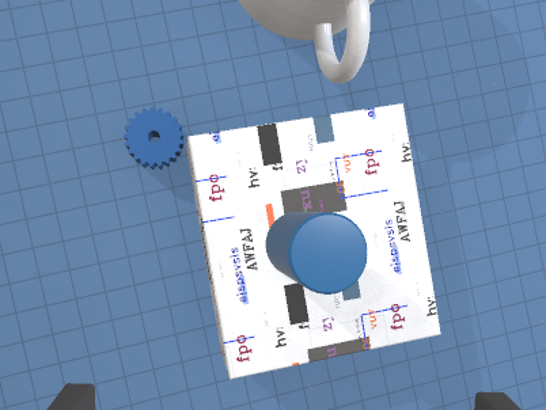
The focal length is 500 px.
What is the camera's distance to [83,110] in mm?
275

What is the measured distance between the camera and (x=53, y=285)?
10.67 inches

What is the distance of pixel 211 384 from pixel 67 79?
0.192 m

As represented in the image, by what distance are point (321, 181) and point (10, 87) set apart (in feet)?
0.582

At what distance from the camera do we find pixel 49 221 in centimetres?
27.1

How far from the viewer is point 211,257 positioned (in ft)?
0.779

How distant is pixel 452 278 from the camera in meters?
0.315

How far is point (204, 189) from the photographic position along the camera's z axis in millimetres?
237

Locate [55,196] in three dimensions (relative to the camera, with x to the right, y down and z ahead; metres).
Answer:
(-0.121, -0.005, 0.271)

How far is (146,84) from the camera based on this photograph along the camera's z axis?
0.922 ft

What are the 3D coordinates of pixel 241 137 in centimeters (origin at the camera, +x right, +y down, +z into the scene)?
(-1.6, -3.2, 24.0)

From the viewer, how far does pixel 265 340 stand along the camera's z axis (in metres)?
0.242
